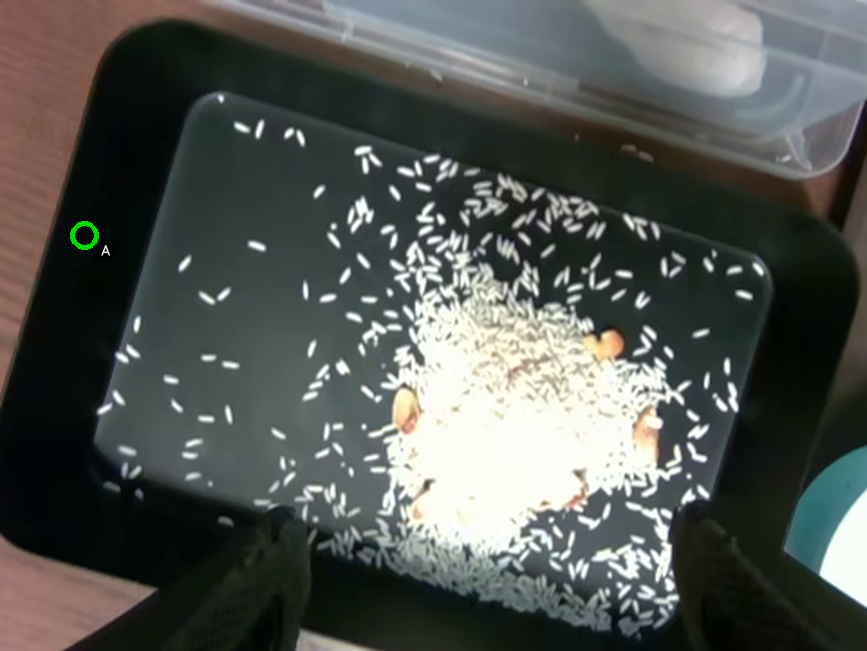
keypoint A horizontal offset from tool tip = Left: 14.1 cm
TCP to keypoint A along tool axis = 12.7 cm
